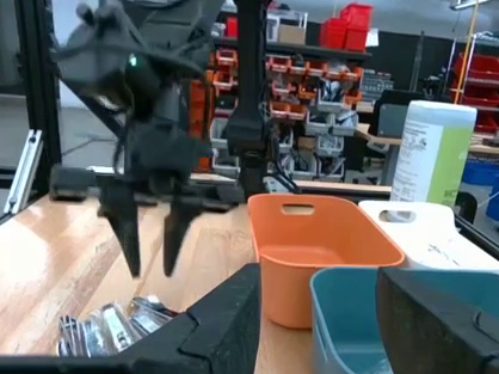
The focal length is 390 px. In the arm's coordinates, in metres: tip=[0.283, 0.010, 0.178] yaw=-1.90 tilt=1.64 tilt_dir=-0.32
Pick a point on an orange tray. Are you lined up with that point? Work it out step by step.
Orange tray: at (315, 233)
Going straight down, the gripper lands: below the image
Gap right in the image ≈ 0.050 m
Gap up in the image ≈ 0.416 m
Image right, in the arm's axes = (cos(yaw), sin(yaw)) = (cos(-1.90), sin(-1.90)) = (-0.323, -0.946)
Image up, in the arm's axes = (-sin(yaw), cos(yaw)) = (0.946, -0.323)
Move = gap right · image right + gap up · image up = 0.050 · (-0.323, -0.946) + 0.416 · (0.946, -0.323) = (0.377, -0.182) m
Goal = tip + move = (0.283, 0.010) + (0.377, -0.182) = (0.660, -0.172) m
Length of the move = √(0.377² + (-0.182)²) = 0.419 m
Lined up (within 0.02 m)? 0.419 ≥ 0.02, so no
